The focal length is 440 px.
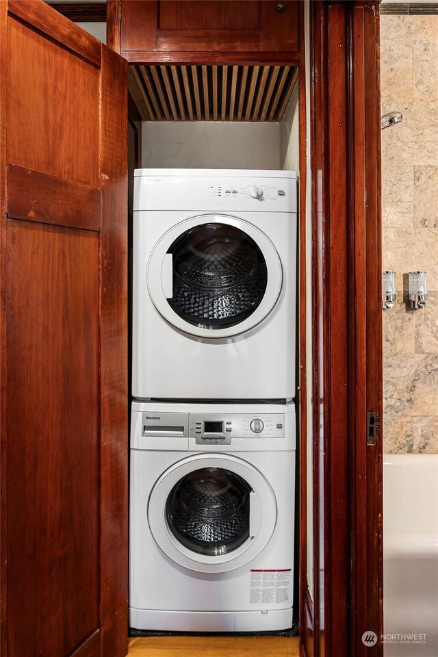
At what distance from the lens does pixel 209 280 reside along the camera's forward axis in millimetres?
1699

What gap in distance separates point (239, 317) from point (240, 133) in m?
1.20

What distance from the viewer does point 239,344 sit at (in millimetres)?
1660

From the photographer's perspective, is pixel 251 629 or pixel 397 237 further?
pixel 397 237

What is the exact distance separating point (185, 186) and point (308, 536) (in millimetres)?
1352

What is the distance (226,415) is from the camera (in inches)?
65.2

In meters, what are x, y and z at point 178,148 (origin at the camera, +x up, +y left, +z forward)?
(0.96, 0.21, 2.34)

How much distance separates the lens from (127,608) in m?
1.65

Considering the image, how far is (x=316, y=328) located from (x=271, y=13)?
1.18m

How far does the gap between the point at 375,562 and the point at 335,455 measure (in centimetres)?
32

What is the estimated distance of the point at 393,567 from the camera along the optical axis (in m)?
1.56

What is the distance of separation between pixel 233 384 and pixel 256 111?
4.63 ft

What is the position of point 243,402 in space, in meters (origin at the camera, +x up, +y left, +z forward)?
(-0.29, -0.09, 1.70)

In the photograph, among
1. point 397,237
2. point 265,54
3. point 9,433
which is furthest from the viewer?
point 397,237

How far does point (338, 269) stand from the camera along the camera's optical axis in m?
1.24

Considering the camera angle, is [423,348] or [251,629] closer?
[251,629]

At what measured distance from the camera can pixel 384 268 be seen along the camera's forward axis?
2.17m

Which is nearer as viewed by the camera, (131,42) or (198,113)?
(131,42)

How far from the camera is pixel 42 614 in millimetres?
1253

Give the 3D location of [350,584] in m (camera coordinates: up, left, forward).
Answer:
(-0.73, -0.37, 1.24)

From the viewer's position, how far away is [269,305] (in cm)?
163

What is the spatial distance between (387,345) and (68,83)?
1.76 metres

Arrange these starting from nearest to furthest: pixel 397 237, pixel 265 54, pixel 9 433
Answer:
pixel 9 433 → pixel 265 54 → pixel 397 237
